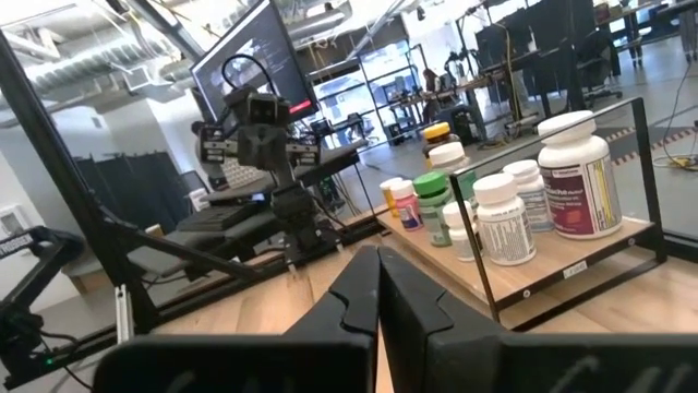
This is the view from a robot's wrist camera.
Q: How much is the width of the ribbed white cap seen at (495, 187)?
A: 4.4 centimeters
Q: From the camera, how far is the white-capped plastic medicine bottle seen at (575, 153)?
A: 35.4 centimeters
